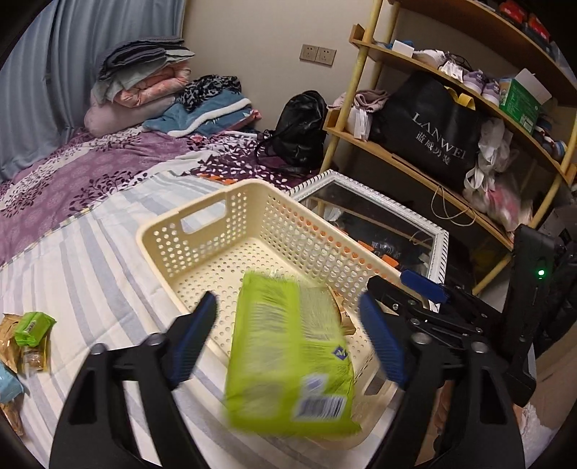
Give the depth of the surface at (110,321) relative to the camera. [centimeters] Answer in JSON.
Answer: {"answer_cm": 21.1}
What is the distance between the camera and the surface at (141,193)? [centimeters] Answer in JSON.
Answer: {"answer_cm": 54.3}
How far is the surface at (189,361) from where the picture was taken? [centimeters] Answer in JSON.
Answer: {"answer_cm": 7.0}
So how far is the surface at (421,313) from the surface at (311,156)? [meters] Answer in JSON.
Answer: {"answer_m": 0.767}
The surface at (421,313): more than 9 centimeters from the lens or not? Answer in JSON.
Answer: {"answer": true}
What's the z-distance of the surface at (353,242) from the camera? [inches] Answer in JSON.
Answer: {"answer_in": 9.9}
